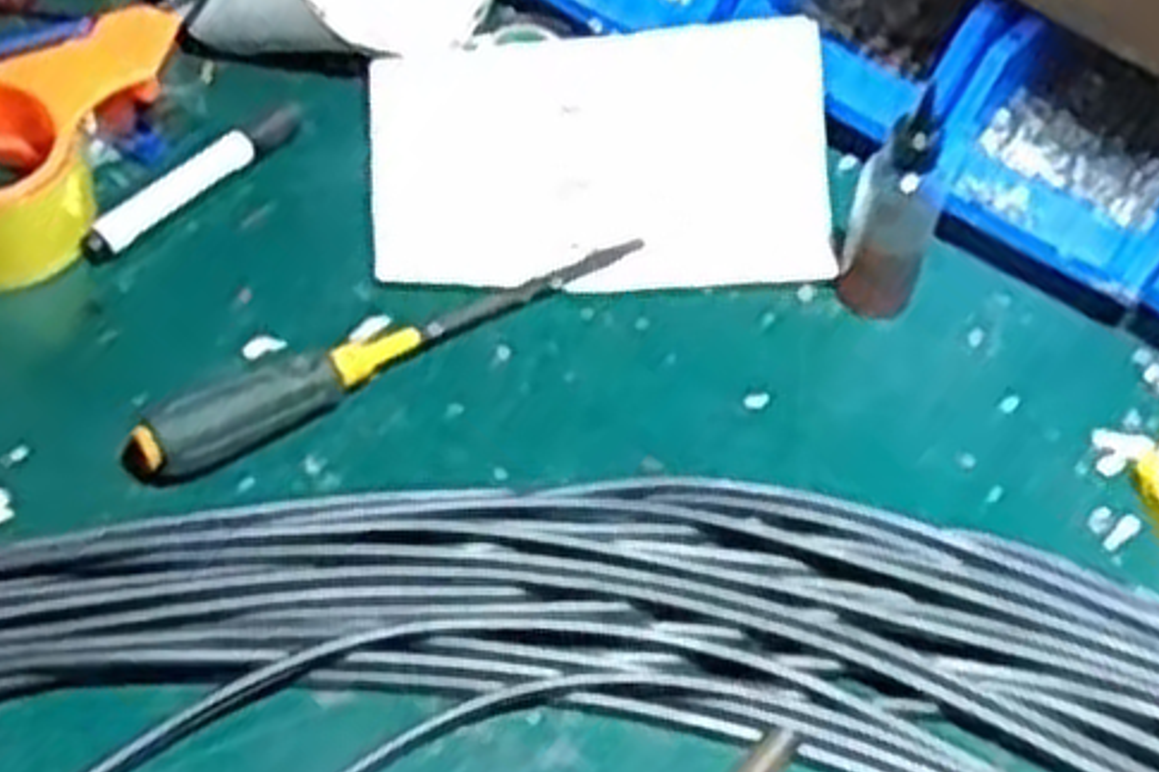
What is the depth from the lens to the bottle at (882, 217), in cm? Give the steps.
Edge pixels: (929, 85), (868, 319)
Actual span parallel to the image plane: about 10.6 cm
Apparent span = sqrt((929 - 868)^2 + (319 - 85)^2) = 242 px
Focal length: about 1770 px
Distance from the camera = focal length * actual span / apparent span = 1770 * 10.6 / 242 = 77.5 cm
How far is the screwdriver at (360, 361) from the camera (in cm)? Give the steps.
Edge pixels: (143, 482), (635, 239)
Actual span parallel to the image plane: about 23.9 cm
Apparent span = sqrt((635 - 143)^2 + (482 - 239)^2) = 549 px
Distance from the camera = focal length * actual span / apparent span = 1770 * 23.9 / 549 = 77.1 cm
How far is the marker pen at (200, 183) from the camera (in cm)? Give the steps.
Edge pixels: (84, 254), (294, 111)
Actual span parallel to the image plane: about 12.0 cm
Apparent span = sqrt((294 - 84)^2 + (254 - 111)^2) = 254 px
Distance from the camera = focal length * actual span / apparent span = 1770 * 12.0 / 254 = 83.6 cm
